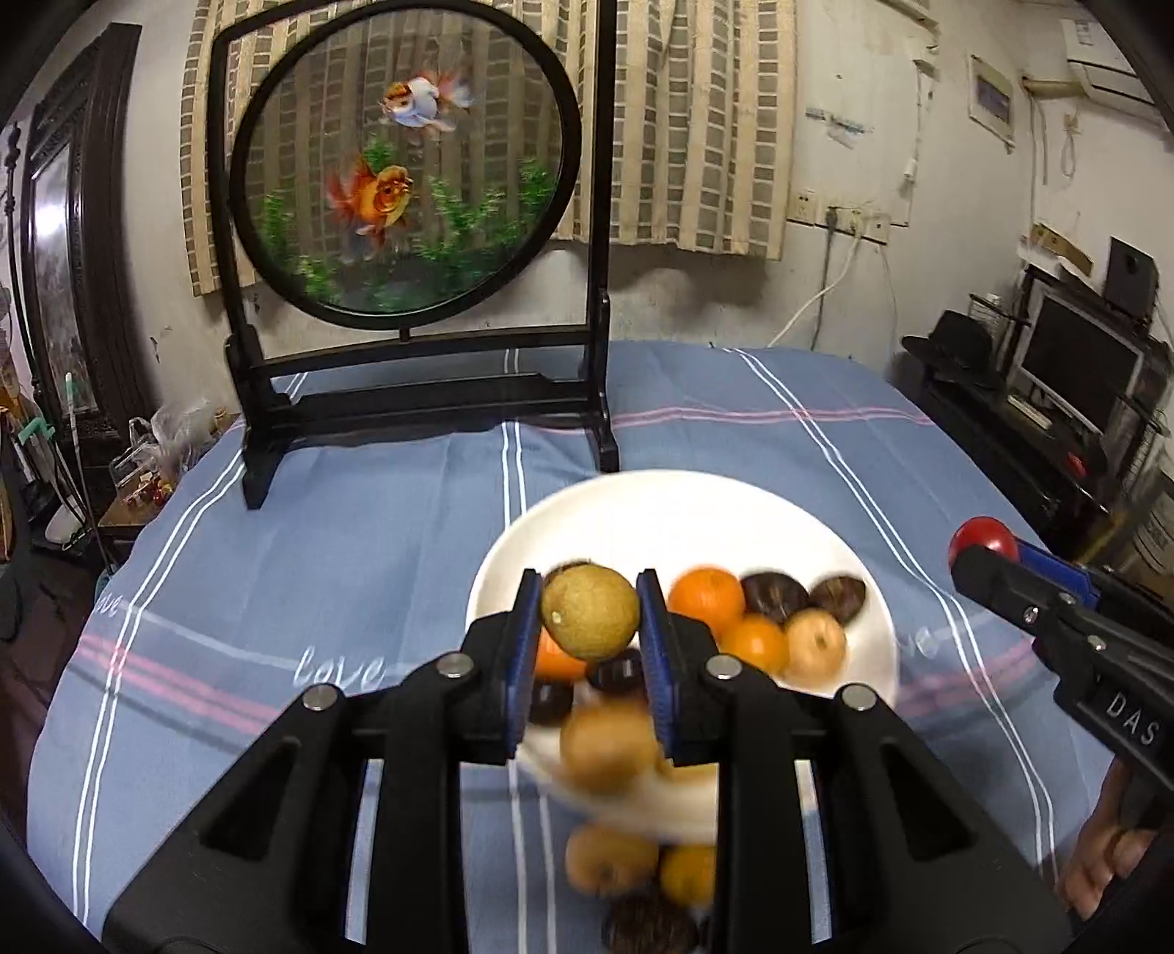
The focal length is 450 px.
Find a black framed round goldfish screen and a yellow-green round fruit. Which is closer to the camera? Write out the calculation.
Black framed round goldfish screen: pixel (404, 169), depth: about 27.8 cm
Yellow-green round fruit: pixel (588, 613), depth: about 10.2 cm
Depths: 10.2 < 27.8
Answer: yellow-green round fruit
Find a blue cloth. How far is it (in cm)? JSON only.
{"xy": [294, 588], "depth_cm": 26.4}
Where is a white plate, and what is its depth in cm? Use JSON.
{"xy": [661, 514], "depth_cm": 32.3}
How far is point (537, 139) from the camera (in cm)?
28.5
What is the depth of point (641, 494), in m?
0.328
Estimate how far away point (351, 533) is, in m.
0.312
